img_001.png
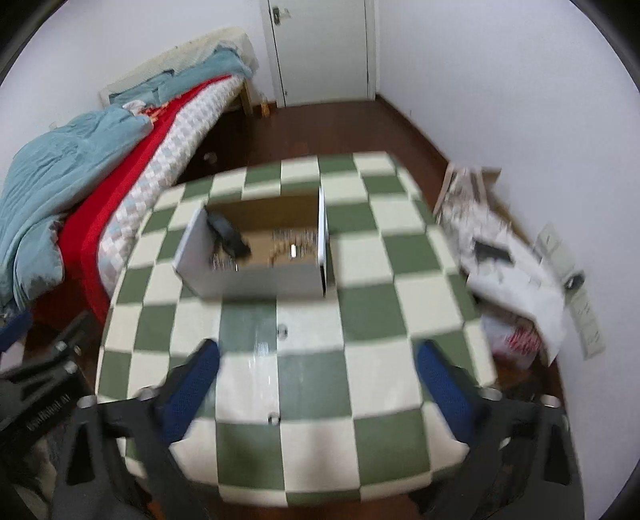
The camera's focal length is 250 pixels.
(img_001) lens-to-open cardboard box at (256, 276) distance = 0.267 m
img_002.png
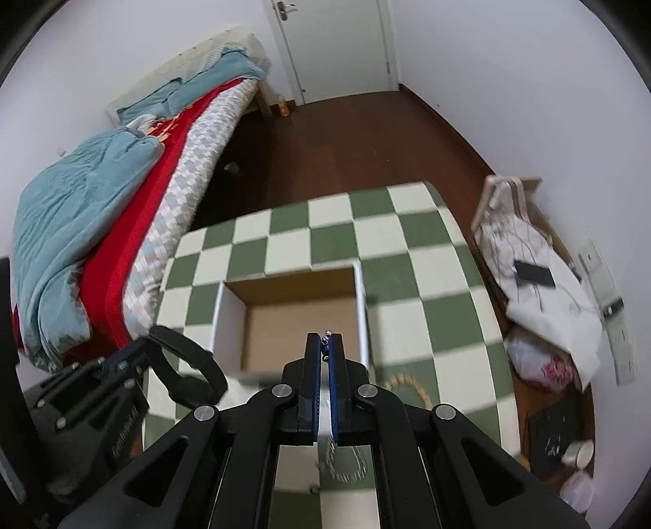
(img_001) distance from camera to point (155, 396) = 0.062 m
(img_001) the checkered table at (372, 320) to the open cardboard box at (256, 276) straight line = 0.142 m
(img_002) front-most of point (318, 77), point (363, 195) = Point (363, 195)
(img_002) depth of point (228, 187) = 1.352 m
